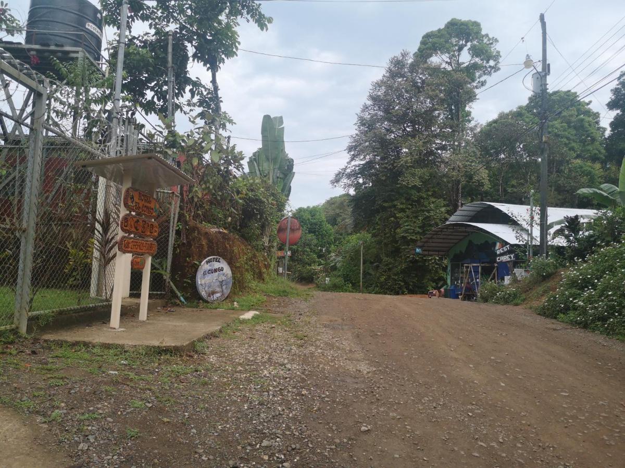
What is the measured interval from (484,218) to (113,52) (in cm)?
1779

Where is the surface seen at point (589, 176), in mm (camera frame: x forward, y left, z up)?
(27516, -17117, 3591)

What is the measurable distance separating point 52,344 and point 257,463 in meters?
2.76

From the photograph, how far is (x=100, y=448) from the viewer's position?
2.73m

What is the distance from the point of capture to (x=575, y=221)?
13.5 m

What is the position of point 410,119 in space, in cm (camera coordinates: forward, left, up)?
(2559, -562, 658)

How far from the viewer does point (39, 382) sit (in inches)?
134

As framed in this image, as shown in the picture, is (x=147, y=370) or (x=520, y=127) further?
(x=520, y=127)

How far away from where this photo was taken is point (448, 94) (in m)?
26.1

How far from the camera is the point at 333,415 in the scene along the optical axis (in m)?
3.59

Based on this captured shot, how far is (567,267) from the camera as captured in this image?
41.8 feet

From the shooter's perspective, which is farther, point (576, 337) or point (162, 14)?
point (162, 14)

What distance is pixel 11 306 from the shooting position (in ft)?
15.6

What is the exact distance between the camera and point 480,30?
27.8 meters

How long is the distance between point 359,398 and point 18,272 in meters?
3.56

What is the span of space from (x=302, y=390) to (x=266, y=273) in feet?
26.9

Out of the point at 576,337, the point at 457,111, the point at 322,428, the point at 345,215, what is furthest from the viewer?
the point at 345,215

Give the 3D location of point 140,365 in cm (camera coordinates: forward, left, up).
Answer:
(413, 159, -122)

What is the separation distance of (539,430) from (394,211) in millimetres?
22572

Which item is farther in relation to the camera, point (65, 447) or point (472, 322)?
point (472, 322)

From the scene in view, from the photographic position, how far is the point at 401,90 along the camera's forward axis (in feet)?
84.3

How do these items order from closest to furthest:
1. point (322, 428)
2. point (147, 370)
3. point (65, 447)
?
point (65, 447), point (322, 428), point (147, 370)

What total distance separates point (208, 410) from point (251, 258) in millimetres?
7407
